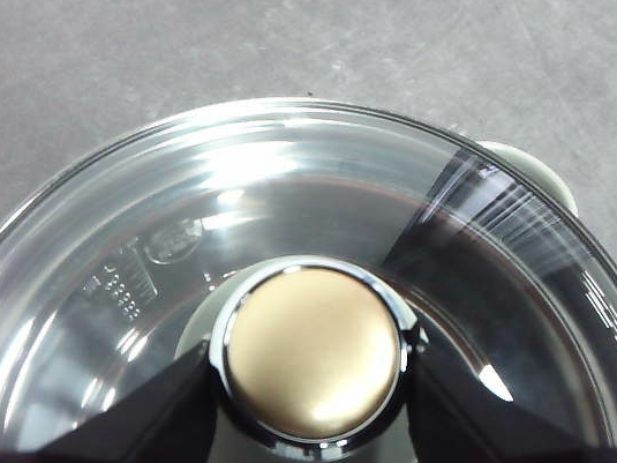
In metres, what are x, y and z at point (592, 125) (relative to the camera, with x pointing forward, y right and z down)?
(0.424, 0.228, -0.085)

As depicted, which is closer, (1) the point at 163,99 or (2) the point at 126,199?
(2) the point at 126,199

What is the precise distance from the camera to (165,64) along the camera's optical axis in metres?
0.437

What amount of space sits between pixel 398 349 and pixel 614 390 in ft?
0.301

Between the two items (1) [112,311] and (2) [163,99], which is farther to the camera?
(2) [163,99]

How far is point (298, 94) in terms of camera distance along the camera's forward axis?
0.428m

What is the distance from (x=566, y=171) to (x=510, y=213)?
26.3 centimetres

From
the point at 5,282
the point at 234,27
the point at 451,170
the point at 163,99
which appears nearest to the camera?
the point at 5,282

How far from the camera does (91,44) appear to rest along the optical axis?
0.445m

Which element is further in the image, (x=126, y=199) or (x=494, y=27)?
(x=494, y=27)

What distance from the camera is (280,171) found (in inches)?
7.34

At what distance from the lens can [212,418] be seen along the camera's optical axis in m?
0.115

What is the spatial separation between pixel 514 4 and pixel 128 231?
1.511 feet

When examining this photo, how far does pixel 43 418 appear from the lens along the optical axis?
0.535 feet

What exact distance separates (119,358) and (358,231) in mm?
94

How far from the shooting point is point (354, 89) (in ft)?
1.420

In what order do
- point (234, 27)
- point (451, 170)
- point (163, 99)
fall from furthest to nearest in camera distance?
point (234, 27) > point (163, 99) > point (451, 170)

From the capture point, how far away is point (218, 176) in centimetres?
18.4

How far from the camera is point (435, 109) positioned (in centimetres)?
42.6

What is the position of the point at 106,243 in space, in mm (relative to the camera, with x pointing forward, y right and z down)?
(173, -66, 4)

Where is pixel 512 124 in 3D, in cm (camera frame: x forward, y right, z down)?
(42.1, 16.3, -8.6)

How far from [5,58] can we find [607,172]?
0.485m

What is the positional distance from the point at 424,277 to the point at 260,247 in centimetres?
6.0
